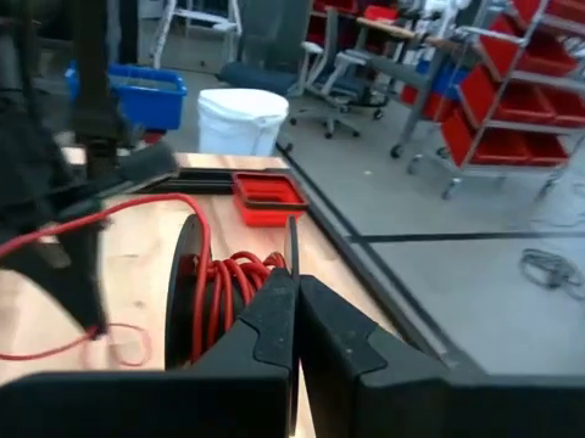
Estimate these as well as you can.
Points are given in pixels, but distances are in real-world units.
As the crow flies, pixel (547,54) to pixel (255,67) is 2.03 meters.
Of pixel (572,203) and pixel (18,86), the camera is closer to pixel (18,86).
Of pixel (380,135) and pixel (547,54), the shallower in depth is pixel (547,54).
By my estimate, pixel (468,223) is 2.79 meters from the camera.
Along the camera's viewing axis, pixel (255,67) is 2.91 meters out.
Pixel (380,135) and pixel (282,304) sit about 4.13 meters from each other.
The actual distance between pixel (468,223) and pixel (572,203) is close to 1.44 meters.
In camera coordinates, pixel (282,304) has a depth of 0.08 meters.
